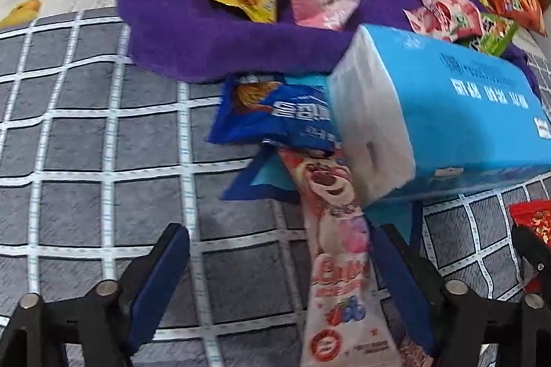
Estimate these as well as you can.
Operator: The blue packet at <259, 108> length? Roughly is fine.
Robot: 2 in.
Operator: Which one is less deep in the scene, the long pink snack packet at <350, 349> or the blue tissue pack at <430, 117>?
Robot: The long pink snack packet.
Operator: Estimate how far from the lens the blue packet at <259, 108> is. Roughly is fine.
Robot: 6 in.
